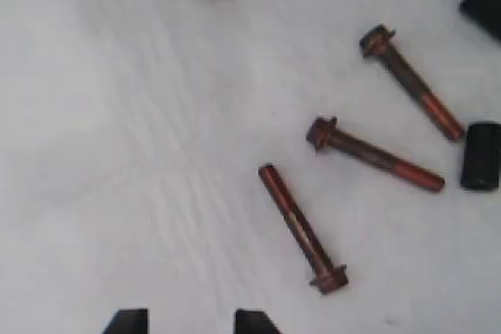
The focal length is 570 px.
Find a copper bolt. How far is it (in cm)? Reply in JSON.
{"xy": [329, 279], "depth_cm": 28.9}
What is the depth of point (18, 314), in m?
0.30
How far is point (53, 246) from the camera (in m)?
0.30
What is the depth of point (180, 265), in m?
0.30
